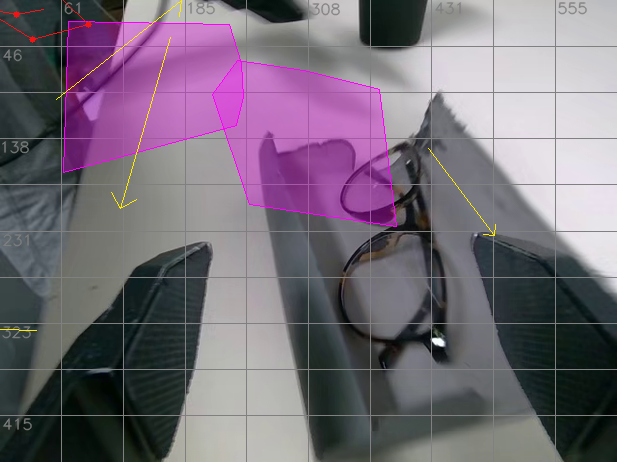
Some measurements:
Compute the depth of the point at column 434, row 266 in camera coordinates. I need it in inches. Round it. About 7 inches from the camera.
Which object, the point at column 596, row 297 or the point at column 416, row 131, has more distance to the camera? The farther one is the point at column 416, row 131.
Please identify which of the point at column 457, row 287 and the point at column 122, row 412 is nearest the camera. The point at column 122, row 412 is the nearer one.
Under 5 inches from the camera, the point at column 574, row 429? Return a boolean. True
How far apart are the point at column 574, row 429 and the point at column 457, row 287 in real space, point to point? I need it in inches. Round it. They're about 5 inches apart.
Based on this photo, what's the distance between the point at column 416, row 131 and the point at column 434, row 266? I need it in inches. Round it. Somewhere around 4 inches.
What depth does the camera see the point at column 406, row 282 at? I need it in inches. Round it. Around 7 inches.
